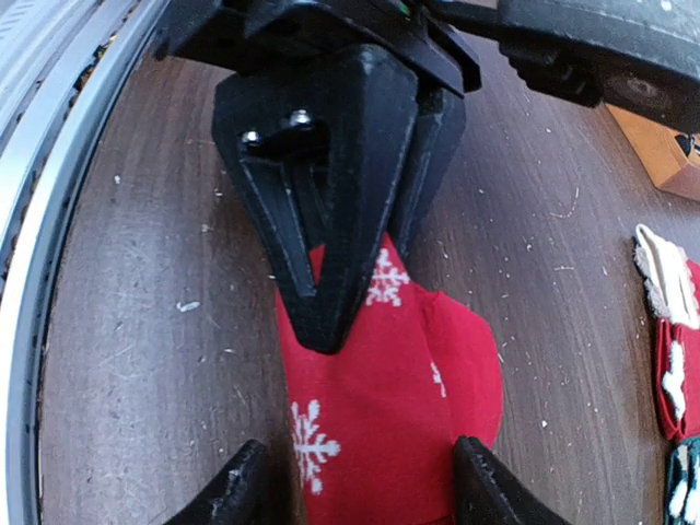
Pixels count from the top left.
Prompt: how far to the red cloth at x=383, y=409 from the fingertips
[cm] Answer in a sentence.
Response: The separation between the fingertips and the red cloth at x=383, y=409 measures 1.9 cm.

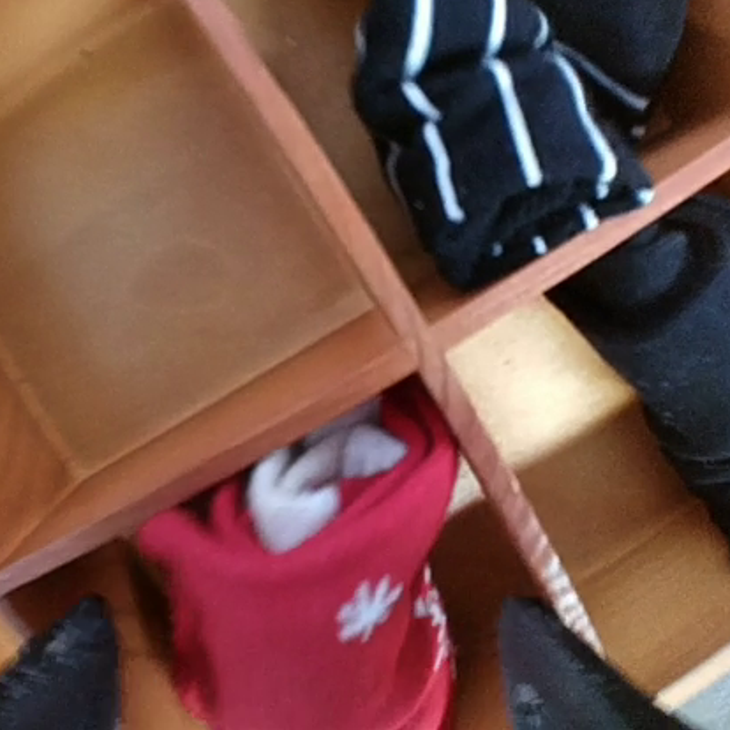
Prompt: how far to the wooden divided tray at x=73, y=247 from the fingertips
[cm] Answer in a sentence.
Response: The separation between the fingertips and the wooden divided tray at x=73, y=247 measures 9.2 cm.

